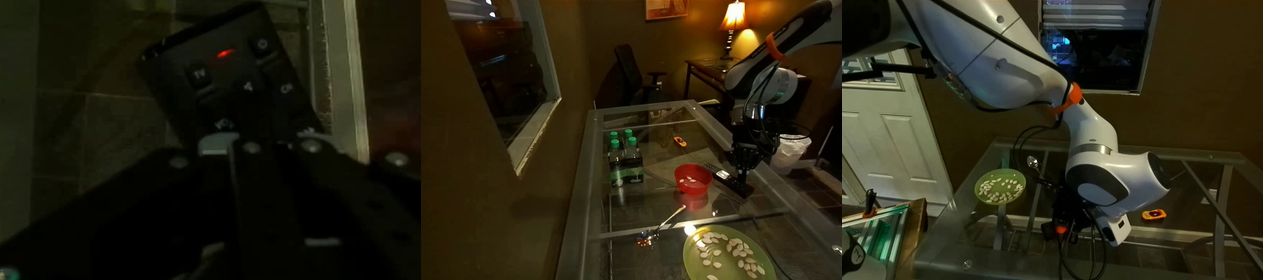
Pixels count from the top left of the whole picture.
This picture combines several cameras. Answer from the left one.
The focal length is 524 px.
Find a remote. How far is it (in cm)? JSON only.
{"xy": [224, 66], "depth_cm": 17.7}
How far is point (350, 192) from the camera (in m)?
0.10
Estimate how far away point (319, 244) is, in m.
0.10
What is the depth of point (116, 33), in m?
0.99
